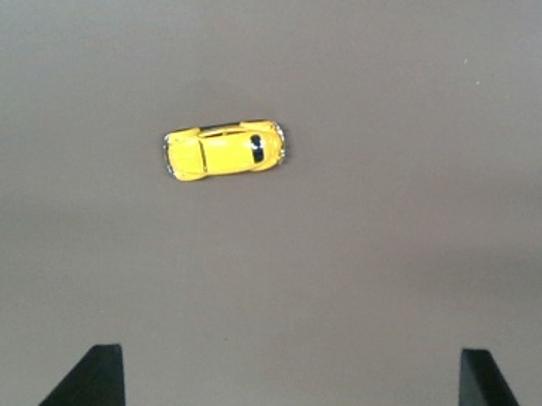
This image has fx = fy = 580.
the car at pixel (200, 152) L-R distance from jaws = left by 108 millimeters
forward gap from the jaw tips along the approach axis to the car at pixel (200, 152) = 366 millimeters
